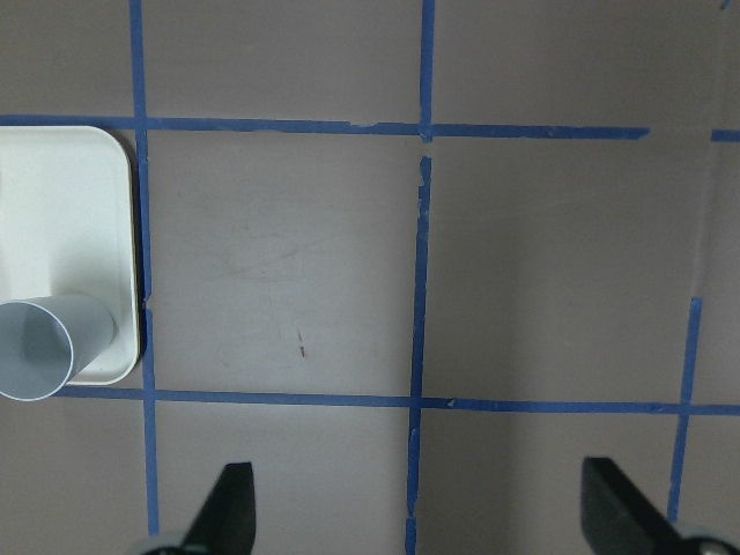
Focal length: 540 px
(1) Relative to the camera, is the spot at (x=175, y=486) nearer than the spot at (x=676, y=21)?
Solution: no
(2) What is the Euclidean distance between the spot at (x=676, y=21) and the spot at (x=20, y=164)?
Solution: 55.9 cm
(3) Give me the direct distance from the spot at (x=175, y=486) to the spot at (x=343, y=459).
Solution: 16.0 cm
(4) The spot at (x=267, y=78) from the spot at (x=198, y=137), distance?
Solution: 7.7 cm
(5) How far does the camera sit from the spot at (x=267, y=78)?
Solution: 44.4 cm
(6) How far does the camera sit from the spot at (x=20, y=164)?
Solution: 45.6 cm
(7) how far away is the spot at (x=198, y=137) from the camera in this shot
Solution: 45.2 cm
